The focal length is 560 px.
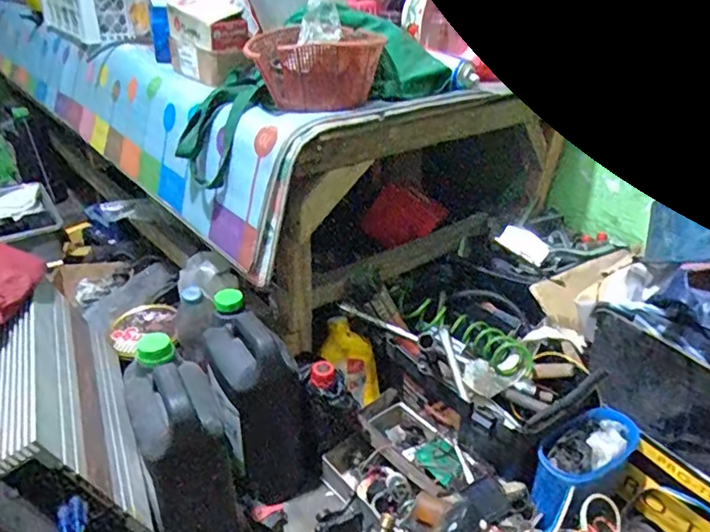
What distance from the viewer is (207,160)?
2.913ft

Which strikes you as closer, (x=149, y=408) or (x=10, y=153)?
(x=149, y=408)

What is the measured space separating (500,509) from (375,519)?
0.638ft

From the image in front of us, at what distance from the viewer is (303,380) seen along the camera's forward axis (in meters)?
0.907

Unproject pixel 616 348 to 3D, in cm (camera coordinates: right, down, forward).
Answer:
(40.1, 12.7, 85.6)

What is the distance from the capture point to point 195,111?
0.905 metres

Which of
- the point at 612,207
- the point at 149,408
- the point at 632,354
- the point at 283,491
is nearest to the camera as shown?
the point at 149,408

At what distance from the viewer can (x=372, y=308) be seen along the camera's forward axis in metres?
1.048

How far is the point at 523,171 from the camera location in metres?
1.197

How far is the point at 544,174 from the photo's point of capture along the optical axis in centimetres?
120.3

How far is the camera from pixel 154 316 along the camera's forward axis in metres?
1.125

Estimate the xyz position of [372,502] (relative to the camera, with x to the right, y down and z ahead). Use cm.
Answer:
(2.8, 37.1, 87.4)

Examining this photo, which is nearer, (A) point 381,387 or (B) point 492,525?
(B) point 492,525

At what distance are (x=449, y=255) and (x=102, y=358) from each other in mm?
698

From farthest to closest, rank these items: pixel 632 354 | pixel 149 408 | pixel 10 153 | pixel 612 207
pixel 10 153 → pixel 612 207 → pixel 632 354 → pixel 149 408

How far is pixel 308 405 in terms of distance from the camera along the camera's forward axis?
91.5cm

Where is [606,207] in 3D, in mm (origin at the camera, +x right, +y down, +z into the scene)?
(532, -123, 1180)

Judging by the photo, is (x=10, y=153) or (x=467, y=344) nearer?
(x=467, y=344)

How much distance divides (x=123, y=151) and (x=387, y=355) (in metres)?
0.754

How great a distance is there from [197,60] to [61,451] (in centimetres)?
70.5

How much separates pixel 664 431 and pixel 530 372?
215 mm

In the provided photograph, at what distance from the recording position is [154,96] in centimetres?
106.9

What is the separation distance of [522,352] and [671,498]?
1.009 ft
